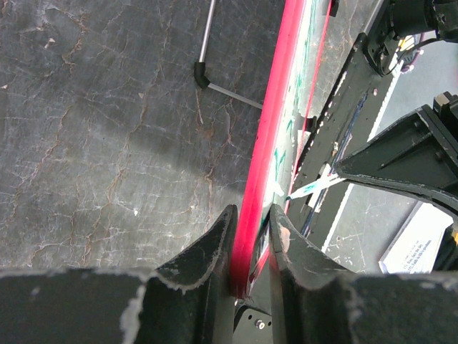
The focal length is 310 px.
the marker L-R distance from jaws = right by 7 cm
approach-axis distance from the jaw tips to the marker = 9 cm
